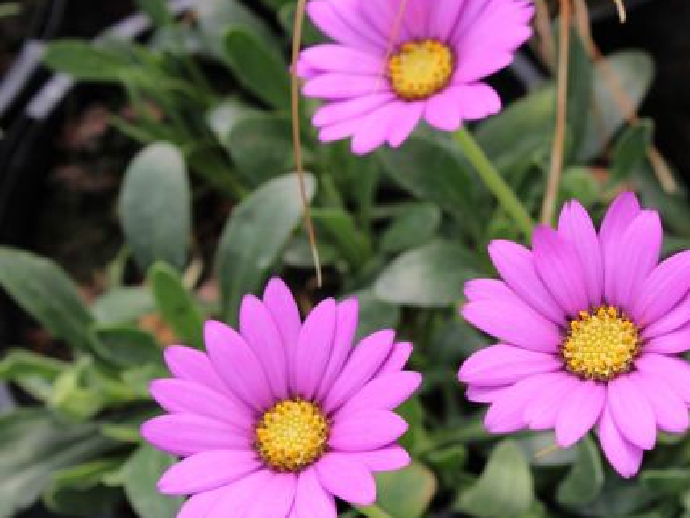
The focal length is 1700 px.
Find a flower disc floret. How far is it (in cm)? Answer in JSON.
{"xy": [292, 434], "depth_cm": 32.3}
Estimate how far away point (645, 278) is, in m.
0.316
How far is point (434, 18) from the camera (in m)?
0.371
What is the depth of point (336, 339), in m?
0.315
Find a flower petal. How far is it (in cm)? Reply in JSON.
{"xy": [284, 320], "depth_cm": 31.8}
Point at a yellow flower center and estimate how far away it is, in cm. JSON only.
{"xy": [600, 344], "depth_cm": 31.8}
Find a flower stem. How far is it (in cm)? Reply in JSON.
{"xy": [494, 181], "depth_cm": 37.1}
